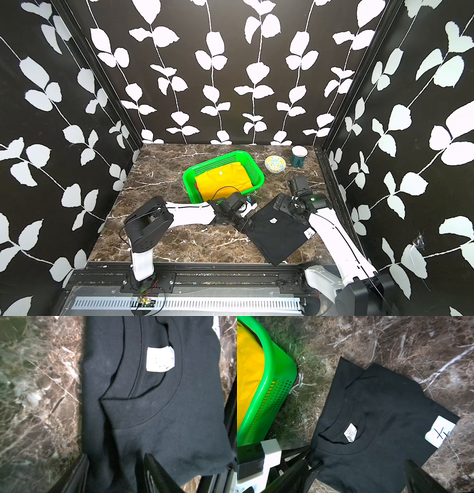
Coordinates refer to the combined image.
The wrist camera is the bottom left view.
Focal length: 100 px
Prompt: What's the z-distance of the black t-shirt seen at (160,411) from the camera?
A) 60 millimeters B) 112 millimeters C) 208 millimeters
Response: B) 112 millimeters

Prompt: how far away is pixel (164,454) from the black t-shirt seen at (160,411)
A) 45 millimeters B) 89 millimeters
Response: A) 45 millimeters

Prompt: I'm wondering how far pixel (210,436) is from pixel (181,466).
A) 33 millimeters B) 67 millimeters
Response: B) 67 millimeters

